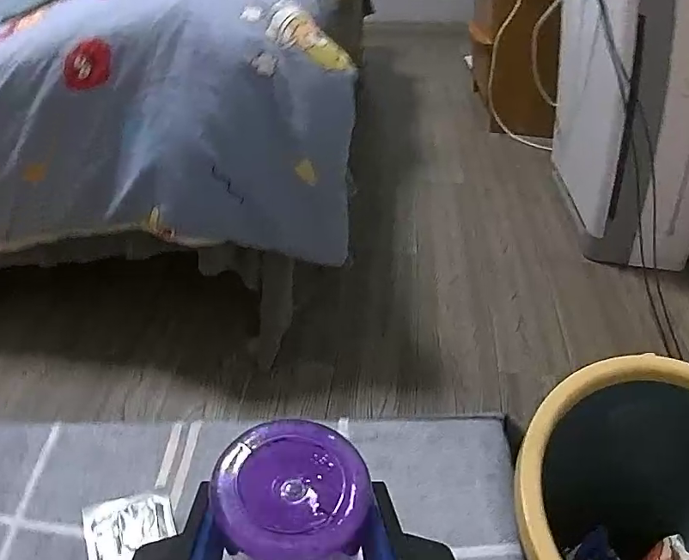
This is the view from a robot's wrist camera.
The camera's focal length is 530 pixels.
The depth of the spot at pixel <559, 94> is 110.8 cm.
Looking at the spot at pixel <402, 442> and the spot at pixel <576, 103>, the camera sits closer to the spot at pixel <402, 442>.
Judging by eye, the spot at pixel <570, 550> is 45.3 cm from the camera.
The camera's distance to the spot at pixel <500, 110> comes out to 146.3 cm.
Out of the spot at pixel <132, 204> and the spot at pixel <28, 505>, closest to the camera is the spot at pixel <28, 505>.
